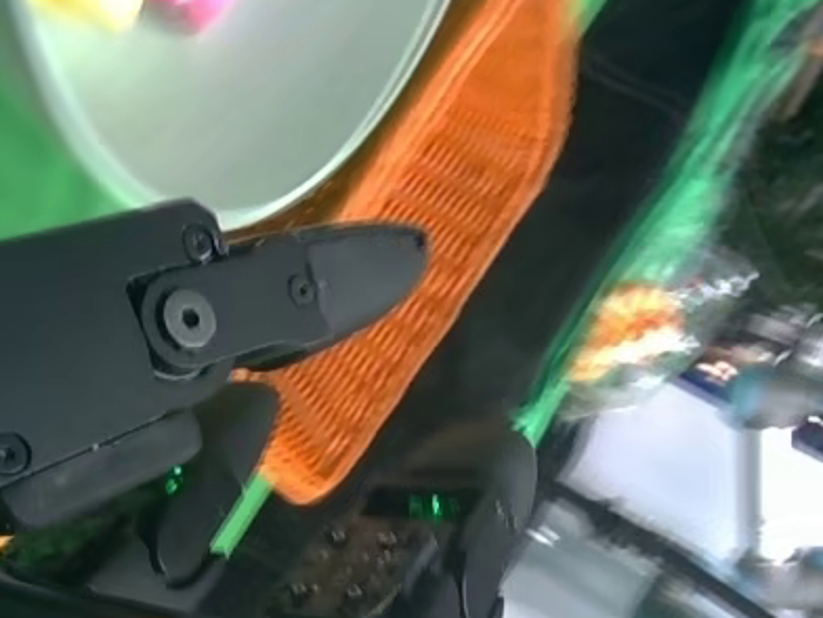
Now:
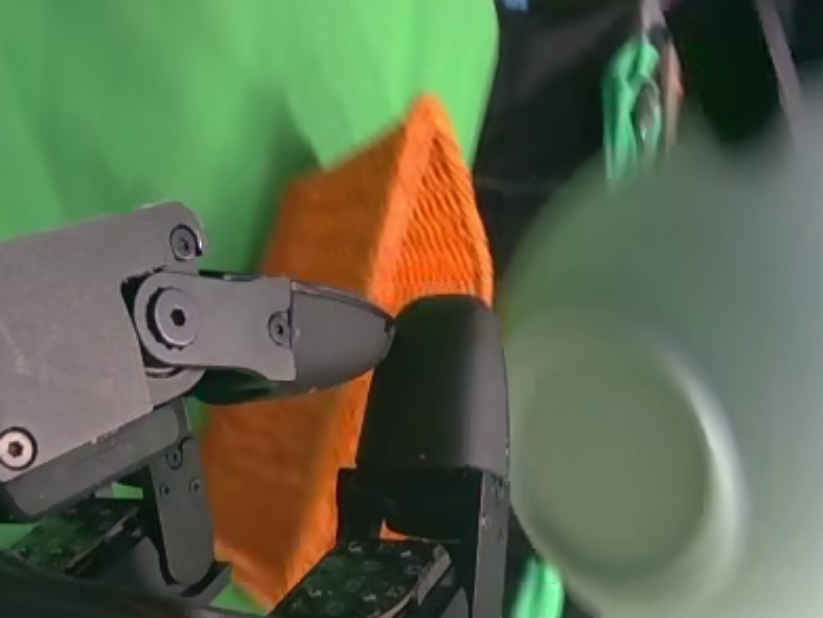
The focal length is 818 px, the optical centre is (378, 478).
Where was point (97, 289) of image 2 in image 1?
moved
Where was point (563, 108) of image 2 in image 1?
[698, 14]
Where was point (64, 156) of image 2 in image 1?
out of view
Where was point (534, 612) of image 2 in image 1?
hidden
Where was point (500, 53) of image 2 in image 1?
out of view
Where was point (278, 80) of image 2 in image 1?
out of view
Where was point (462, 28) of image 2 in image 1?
out of view
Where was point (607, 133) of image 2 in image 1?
[731, 59]
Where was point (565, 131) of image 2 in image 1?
[690, 40]
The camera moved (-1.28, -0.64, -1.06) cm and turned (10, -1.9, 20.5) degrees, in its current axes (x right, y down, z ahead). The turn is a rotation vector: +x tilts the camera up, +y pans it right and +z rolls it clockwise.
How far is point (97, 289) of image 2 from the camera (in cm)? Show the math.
Match in image 1: it moved, so can't triangulate
Depth ≈ 10.6 cm
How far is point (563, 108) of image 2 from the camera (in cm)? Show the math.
Match in image 1: (698, 14)
Lens distortion: small
With the camera's turn undone = (698, 14) rotated by (-10, 1.9, -20.5) degrees = (554, 103)
Parallax in x = 554 − 563 = -9 px, too small to triangulate
Depth ≈ 104.0 cm
